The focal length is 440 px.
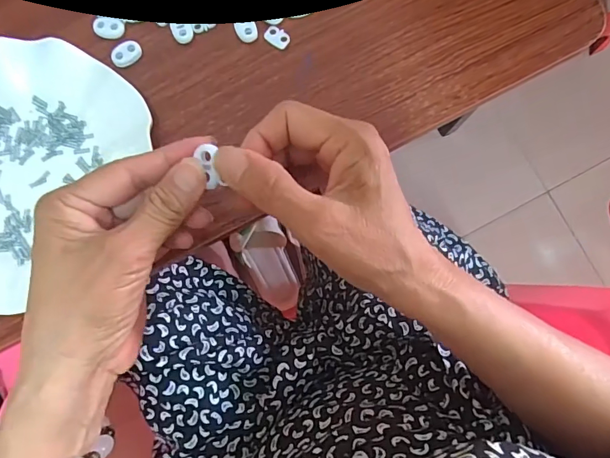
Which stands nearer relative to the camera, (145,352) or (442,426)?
(442,426)

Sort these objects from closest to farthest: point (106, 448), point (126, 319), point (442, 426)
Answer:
point (126, 319), point (106, 448), point (442, 426)

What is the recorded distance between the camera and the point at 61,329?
0.190m

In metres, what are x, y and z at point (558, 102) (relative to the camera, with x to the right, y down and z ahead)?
(0.600, -0.299, 1.042)

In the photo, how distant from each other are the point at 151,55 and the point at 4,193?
14.6 cm

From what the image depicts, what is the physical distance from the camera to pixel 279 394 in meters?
0.390

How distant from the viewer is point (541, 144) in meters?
1.018

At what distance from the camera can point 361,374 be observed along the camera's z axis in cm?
38.9

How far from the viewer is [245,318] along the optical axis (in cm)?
44.6

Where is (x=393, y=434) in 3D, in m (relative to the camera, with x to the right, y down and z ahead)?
(0.060, 0.139, 0.298)

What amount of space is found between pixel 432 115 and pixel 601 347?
239 mm

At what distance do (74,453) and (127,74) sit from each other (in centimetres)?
25.5

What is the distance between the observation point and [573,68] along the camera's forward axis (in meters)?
1.026

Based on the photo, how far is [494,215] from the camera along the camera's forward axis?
0.871 metres

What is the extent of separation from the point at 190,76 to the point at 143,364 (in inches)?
9.31

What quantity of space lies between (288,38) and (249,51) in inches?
1.23

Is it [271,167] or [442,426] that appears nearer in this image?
[271,167]

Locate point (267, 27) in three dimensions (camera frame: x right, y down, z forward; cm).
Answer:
(-2.9, -15.3, 33.4)

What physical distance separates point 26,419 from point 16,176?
0.637 ft

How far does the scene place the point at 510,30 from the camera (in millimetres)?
337

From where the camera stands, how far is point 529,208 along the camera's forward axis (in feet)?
2.812

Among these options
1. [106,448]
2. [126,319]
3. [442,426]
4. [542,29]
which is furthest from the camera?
[542,29]

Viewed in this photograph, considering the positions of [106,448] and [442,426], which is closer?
[106,448]
